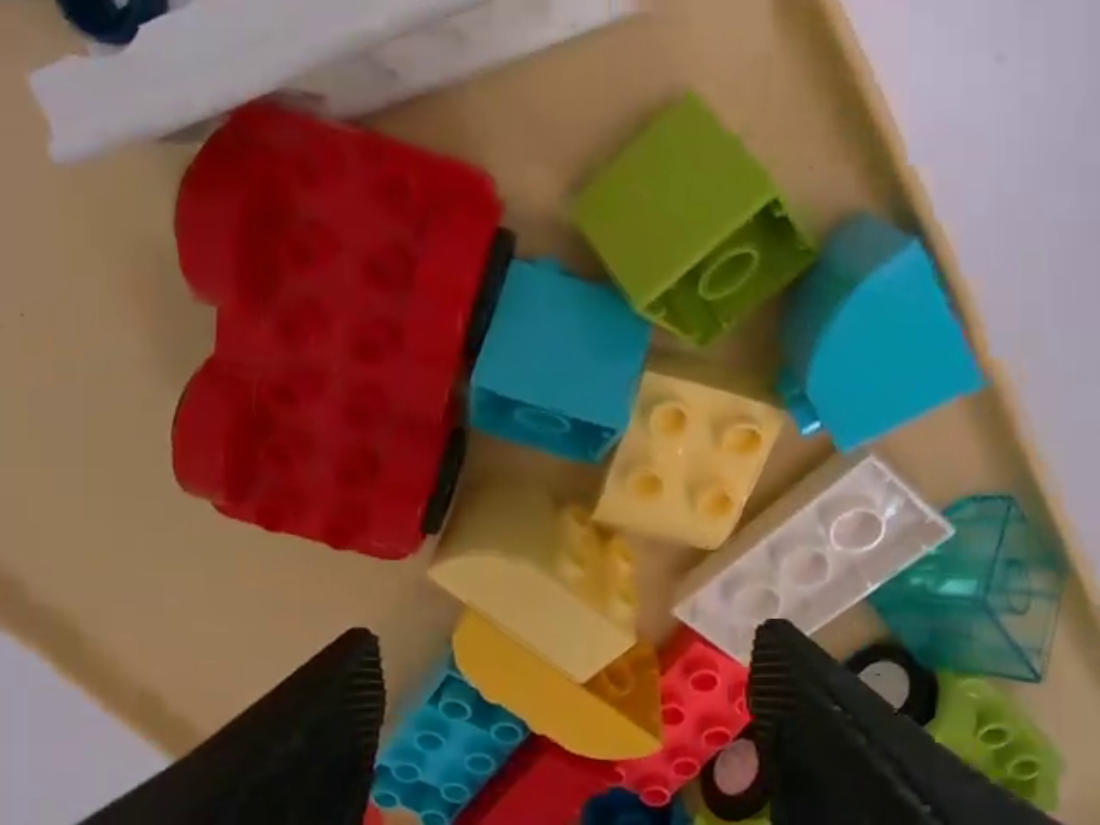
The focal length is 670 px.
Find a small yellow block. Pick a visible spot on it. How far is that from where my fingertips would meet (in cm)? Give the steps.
Where the fingertips would meet: at (568, 662), depth ~ 9.5 cm
Small yellow block: at (605, 717), depth ~ 17.1 cm
Forward = object depth - fingertip depth = 17.1 - 9.5 = 7.6 cm
Right of the fingertips ~ 1.0 cm
Down from the fingertips ~ 4.2 cm
Distance = sqrt(forward**2 + right**2 + down**2) = sqrt(7.6**2 + 1.0**2 + 4.2**2) = 8.7 cm
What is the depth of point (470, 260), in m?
0.126
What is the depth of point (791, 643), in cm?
8.3
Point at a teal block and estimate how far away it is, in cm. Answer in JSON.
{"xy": [877, 348], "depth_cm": 12.2}
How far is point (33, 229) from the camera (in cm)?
15.5
